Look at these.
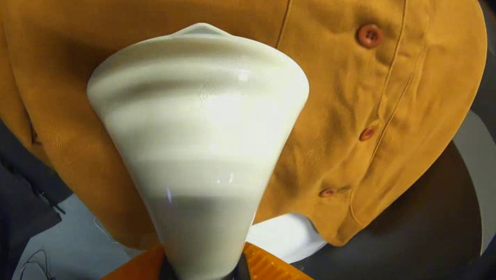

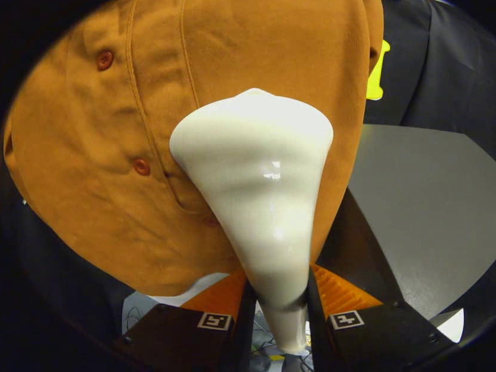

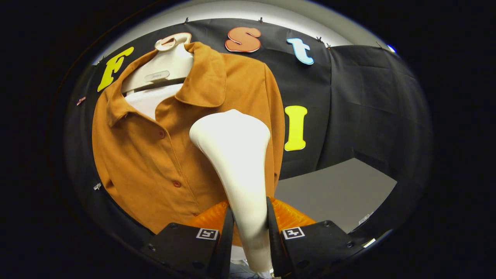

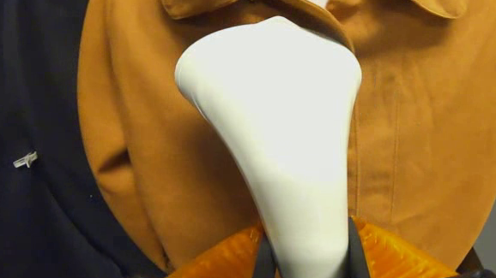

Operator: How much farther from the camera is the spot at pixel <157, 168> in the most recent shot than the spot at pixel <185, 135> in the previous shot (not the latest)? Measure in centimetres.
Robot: 5.2 centimeters
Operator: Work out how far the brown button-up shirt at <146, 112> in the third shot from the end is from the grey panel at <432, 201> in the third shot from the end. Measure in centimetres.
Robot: 28.8 centimeters
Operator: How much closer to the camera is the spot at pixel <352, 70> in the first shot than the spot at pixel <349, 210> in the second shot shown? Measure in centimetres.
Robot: 6.3 centimeters
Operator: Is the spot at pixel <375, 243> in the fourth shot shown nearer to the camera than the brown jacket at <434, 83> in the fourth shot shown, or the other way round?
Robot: the spot at pixel <375, 243> in the fourth shot shown
